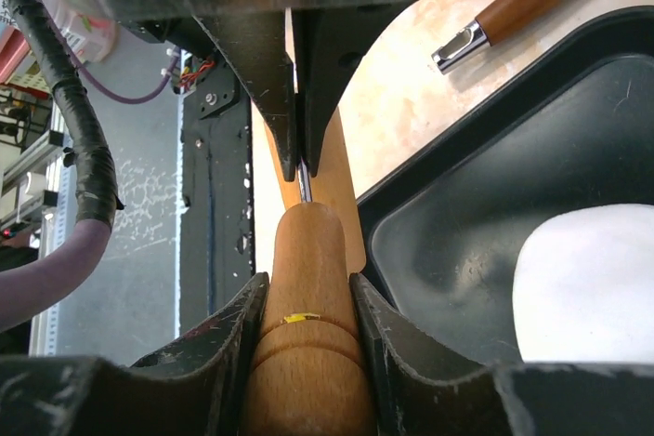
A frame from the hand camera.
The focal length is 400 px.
[request] farther from the fingertips — the rolling pin at 308,403 or the dough at 615,283?
[reply] The dough.
[request] Looking at the picture, would you say the black tray at 591,135 is left or right of the rolling pin at 308,403?
[reply] Right.
[request] On the screen, to get to the black tray at 591,135, which vertical direction does the dough at 615,283 need to take?
[reply] Up.
[request] Okay, so there's the rolling pin at 308,403. Is the black tray at 591,135 closer to the camera than that, or farther?
[reply] Farther.
